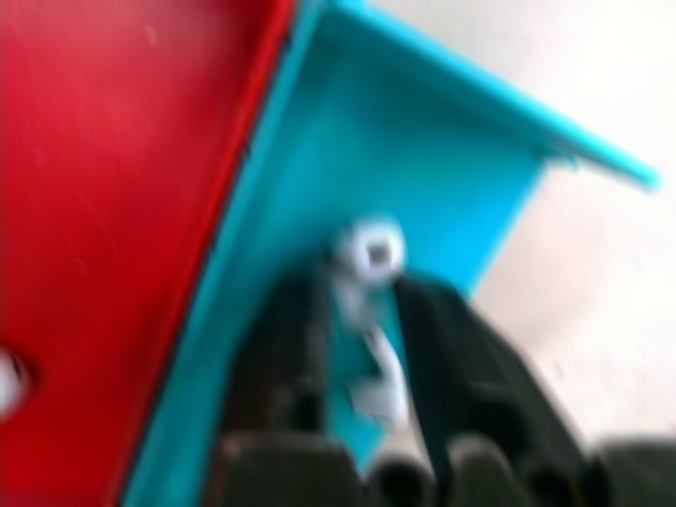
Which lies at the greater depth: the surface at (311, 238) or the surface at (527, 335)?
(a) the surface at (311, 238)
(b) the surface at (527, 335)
b
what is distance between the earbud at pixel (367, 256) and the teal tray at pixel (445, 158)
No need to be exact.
3 cm
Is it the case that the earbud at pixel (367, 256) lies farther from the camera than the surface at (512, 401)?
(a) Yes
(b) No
a
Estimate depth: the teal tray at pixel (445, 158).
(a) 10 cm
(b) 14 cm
a
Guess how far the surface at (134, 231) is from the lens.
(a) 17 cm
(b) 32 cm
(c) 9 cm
c
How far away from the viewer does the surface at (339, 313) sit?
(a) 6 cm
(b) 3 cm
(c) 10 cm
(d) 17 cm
c
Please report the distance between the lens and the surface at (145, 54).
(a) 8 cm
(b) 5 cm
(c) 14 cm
a
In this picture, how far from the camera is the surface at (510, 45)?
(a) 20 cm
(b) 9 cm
b
